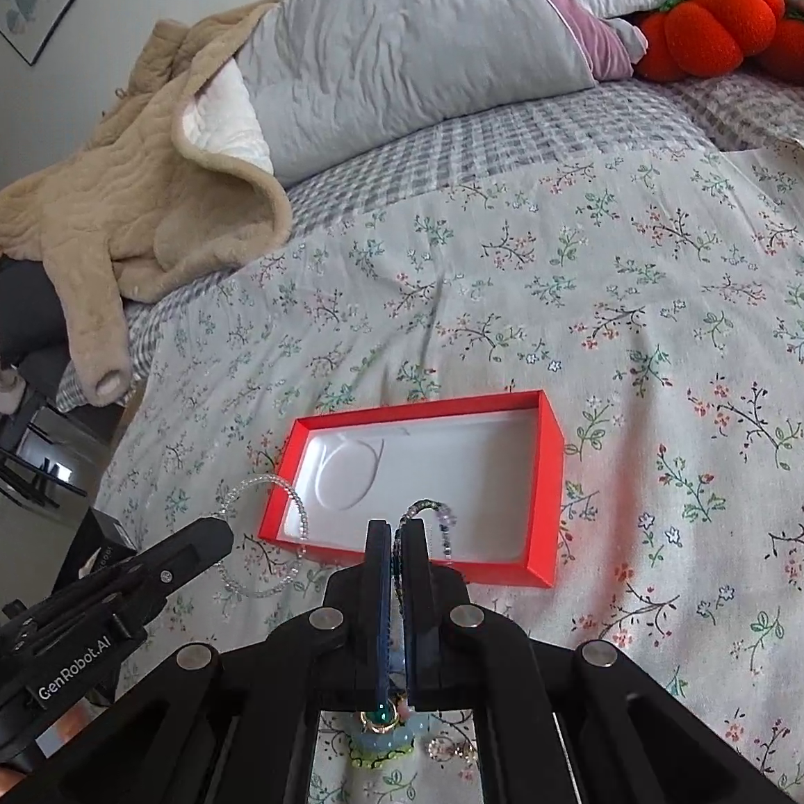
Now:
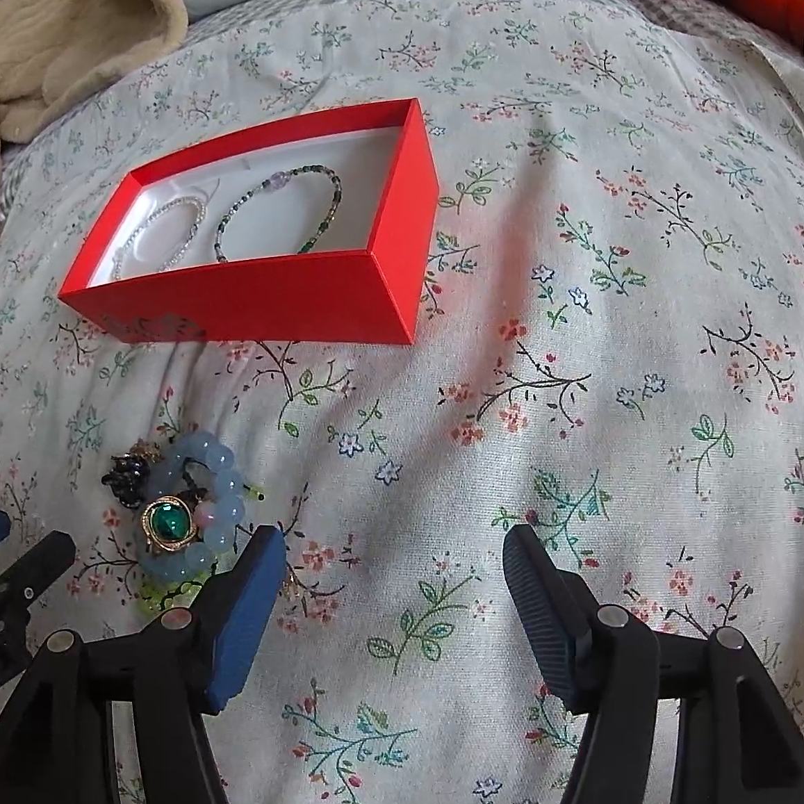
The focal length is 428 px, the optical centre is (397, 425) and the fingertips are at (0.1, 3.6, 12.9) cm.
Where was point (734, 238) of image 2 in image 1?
[802, 426]
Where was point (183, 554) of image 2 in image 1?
[391, 734]
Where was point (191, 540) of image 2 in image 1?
[396, 725]
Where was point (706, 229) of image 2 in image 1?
[778, 427]
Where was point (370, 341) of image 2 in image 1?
[522, 585]
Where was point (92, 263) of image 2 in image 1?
[281, 507]
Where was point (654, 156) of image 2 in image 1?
[735, 353]
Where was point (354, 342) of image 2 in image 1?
[511, 586]
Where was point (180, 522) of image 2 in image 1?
[388, 714]
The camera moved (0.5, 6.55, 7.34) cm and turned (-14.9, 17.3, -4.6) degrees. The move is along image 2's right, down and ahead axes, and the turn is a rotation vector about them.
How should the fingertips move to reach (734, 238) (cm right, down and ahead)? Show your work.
Same point in image 1: (802, 426)
Lens distortion: too large to triangulate
Depth: about 15.7 cm
Right of the camera: about 17.8 cm
Down from the camera: about -9.9 cm
Offset = (right, down, depth) - fingertips = (17.8, -9.9, 15.7) - (0.1, 3.6, 12.9) = (17.7, -13.5, 2.8) cm
Between the fingers? no
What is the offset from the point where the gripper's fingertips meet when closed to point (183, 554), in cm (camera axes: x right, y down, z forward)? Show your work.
Same point in image 1: (391, 734)
Lens distortion: too large to triangulate
Depth: about 14.9 cm
Right of the camera: about -8.5 cm
Down from the camera: about 5.1 cm
Offset = (right, down, depth) - fingertips = (-8.5, 5.1, 14.9) - (0.1, 3.6, 12.9) = (-8.6, 1.5, 2.0) cm
Between the fingers? no
